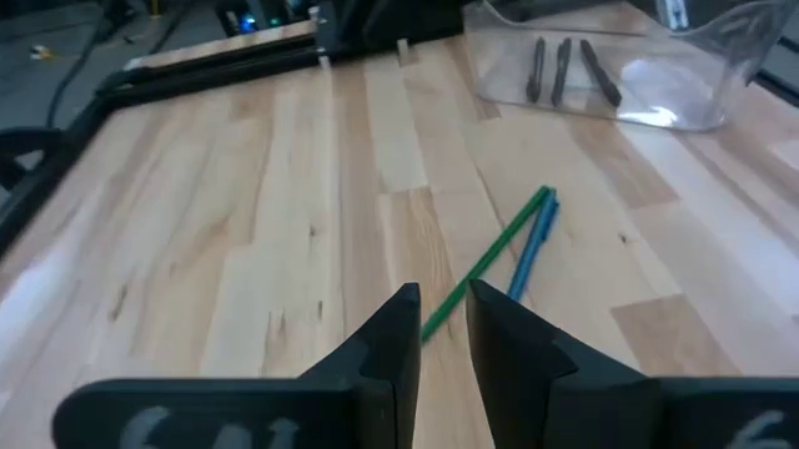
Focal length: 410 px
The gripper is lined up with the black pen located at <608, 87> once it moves 17 centimeters right and 5 centimeters up.
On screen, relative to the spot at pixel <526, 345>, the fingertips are higher.
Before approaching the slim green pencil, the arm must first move 2 centimeters right and 8 centimeters down.
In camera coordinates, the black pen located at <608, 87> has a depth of 36 centimeters.
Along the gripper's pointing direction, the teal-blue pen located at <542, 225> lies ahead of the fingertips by 18 centimeters.
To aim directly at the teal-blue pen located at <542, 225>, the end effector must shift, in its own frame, down.
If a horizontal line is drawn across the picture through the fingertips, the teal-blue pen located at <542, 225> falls above it.
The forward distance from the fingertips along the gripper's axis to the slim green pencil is 13 centimeters.
